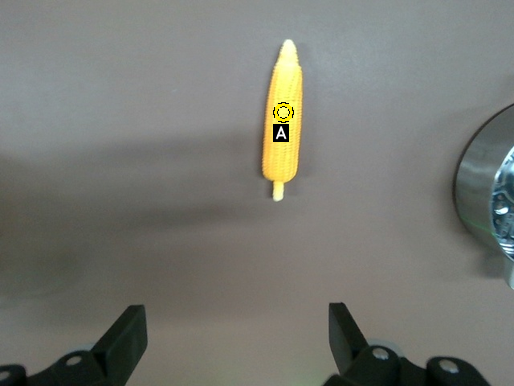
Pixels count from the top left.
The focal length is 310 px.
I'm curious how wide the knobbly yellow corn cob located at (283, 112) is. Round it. Close to 2 inches.
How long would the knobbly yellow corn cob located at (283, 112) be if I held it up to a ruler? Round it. It's 9 inches long.
